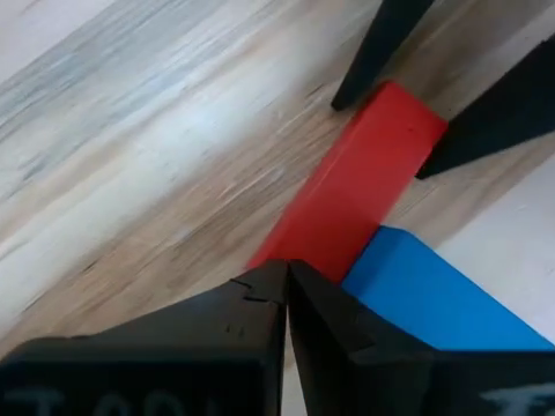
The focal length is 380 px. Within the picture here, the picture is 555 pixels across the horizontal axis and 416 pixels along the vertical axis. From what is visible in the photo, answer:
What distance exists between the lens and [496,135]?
0.111 metres

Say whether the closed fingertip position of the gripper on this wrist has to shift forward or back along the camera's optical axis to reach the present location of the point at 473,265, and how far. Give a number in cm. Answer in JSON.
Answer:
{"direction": "forward", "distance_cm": 3.0}

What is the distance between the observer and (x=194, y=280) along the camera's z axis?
123mm

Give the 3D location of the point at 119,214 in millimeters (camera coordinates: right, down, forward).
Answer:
(-51, 2, 118)

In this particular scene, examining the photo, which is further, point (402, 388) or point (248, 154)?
point (248, 154)

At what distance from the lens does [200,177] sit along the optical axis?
0.401 ft

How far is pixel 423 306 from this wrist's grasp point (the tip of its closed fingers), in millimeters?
38

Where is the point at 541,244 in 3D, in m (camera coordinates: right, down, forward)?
(0.097, 0.013, 0.144)

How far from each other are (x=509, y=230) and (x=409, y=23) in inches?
3.33

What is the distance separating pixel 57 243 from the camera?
0.115 metres

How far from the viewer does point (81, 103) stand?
0.115 m

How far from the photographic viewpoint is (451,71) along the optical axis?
13.5cm

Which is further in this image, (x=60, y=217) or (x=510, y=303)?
(x=510, y=303)

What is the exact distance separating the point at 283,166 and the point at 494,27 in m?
0.090

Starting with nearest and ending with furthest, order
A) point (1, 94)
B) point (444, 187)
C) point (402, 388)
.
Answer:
point (402, 388) < point (1, 94) < point (444, 187)

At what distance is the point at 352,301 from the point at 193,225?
0.207ft

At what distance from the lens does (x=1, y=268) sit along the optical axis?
11.2cm

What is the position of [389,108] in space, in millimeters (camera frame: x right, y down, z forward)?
(34, -30, 116)

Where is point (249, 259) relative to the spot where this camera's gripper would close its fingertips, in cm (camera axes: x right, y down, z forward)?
(-1.2, -0.3, 1.6)

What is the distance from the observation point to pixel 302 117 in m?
0.127

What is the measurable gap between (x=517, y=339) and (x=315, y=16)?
0.116 meters

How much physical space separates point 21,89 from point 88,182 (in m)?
0.035

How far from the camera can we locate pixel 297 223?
114mm

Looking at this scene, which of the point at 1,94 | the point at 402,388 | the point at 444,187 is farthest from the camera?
the point at 444,187

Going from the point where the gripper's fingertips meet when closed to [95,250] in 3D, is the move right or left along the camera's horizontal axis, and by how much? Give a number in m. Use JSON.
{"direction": "left", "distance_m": 0.061}
